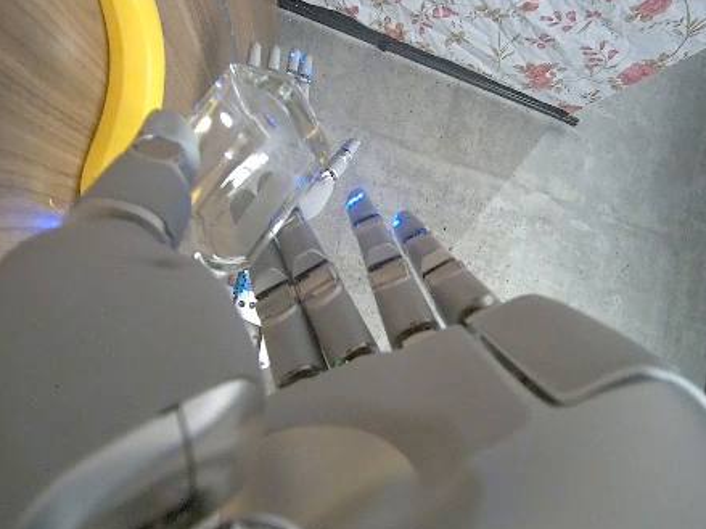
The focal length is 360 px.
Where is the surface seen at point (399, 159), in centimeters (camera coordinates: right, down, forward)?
(12.4, -25.6, 96.3)

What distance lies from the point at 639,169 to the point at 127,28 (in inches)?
53.32

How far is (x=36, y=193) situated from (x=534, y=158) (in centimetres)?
111.4

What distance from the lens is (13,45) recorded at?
0.178 meters

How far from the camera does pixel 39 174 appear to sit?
21.4 centimetres

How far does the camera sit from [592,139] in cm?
107.7

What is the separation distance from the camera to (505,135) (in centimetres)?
101.9

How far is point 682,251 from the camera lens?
1148 millimetres

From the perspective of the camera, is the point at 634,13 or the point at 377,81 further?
the point at 377,81

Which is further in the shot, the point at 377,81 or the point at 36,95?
the point at 377,81

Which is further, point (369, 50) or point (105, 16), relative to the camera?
point (369, 50)

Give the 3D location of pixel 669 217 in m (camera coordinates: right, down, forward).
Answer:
(0.994, -0.135, 1.137)

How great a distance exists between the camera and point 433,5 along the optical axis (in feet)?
2.427

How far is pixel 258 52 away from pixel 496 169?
2.603 feet

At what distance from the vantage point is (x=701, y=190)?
3.807 ft

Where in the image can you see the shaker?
(251,139)

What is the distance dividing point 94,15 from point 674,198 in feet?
4.881

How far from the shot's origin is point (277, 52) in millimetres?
426
